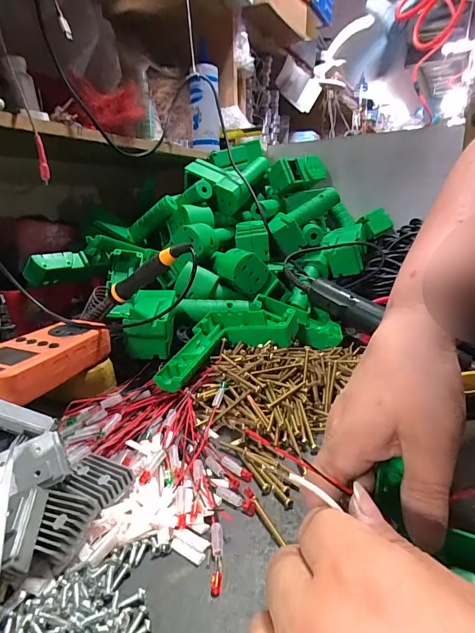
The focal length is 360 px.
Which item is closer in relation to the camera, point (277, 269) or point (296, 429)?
point (296, 429)

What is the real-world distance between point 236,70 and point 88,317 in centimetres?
69.2

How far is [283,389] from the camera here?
13.69 inches

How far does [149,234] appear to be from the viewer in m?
0.686

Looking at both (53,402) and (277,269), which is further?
(277,269)

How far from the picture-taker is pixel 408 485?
186 mm

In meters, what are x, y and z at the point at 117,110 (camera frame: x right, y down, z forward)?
(-0.178, -0.307, 0.539)

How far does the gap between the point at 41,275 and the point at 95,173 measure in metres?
0.451

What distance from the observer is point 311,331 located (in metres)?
0.440

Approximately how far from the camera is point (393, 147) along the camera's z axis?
70.9 centimetres

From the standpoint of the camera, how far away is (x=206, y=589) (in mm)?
190

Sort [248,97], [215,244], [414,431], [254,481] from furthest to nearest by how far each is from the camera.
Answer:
[248,97], [215,244], [254,481], [414,431]

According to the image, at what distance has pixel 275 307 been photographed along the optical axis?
498mm

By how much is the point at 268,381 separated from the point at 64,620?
0.749 ft

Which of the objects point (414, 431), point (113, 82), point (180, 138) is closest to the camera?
point (414, 431)

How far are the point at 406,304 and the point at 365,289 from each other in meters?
0.410

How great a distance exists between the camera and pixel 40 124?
47.4 cm

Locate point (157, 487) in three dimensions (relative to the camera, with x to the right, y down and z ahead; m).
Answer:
(-0.056, 0.120, 0.254)

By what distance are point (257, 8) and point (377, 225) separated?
0.602 m

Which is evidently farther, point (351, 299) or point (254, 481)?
point (351, 299)

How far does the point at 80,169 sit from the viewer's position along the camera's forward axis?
2.759 ft

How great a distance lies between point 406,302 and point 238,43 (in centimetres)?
85.0

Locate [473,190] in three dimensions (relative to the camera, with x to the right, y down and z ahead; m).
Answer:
(0.156, -0.083, 0.239)
